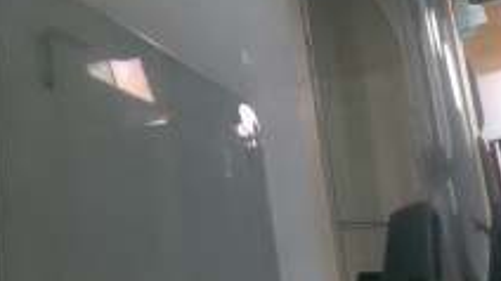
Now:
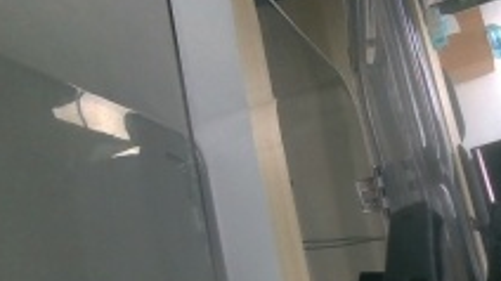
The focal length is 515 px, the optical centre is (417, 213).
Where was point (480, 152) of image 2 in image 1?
[499, 145]
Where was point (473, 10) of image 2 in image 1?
[499, 2]
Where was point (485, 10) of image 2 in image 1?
out of view
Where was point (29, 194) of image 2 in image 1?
[116, 148]
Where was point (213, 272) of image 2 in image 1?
[267, 241]
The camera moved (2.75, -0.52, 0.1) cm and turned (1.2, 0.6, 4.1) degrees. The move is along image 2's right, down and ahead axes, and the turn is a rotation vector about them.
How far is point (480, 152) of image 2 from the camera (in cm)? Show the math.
Same point in image 1: (499, 145)
Lens distortion: small
Corrected for the turn = (499, 145) rotated by (-1.2, -0.6, -4.1) degrees = (489, 151)
Parallax in x = 489 - 480 = 9 px, too small to triangulate
Depth by eye ≈ 180.0 cm
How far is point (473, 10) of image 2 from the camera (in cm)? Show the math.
Same point in image 1: (499, 2)
Lens distortion: small
Corrected for the turn = (499, 2) rotated by (-1.2, -0.6, -4.1) degrees = (478, 10)
Parallax in x = 478 - 473 = 5 px, too small to triangulate
Depth by eye ≈ 365.4 cm
